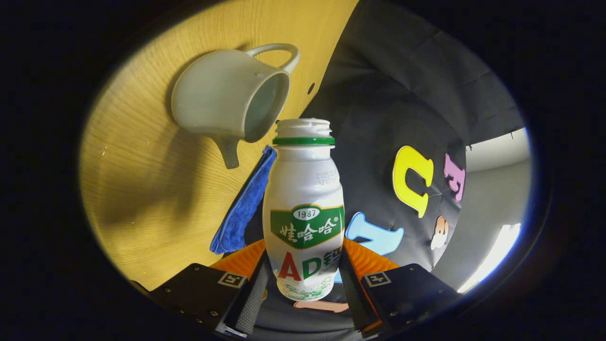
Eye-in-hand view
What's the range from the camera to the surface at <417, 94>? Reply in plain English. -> Along the camera's viewing axis, the surface at <417, 94> is 0.523m out.
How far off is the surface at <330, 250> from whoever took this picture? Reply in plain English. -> From the lens, the surface at <330, 250> is about 0.089m away.
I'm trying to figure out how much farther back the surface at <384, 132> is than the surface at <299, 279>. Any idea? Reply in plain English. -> In this image, the surface at <384, 132> is behind the surface at <299, 279> by roughly 0.490m.
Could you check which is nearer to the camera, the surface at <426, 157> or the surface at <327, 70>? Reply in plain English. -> Of the surface at <426, 157> and the surface at <327, 70>, the lower depth value goes to the surface at <327, 70>.
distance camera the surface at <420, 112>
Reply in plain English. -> In this image, the depth of the surface at <420, 112> is roughly 0.566m.
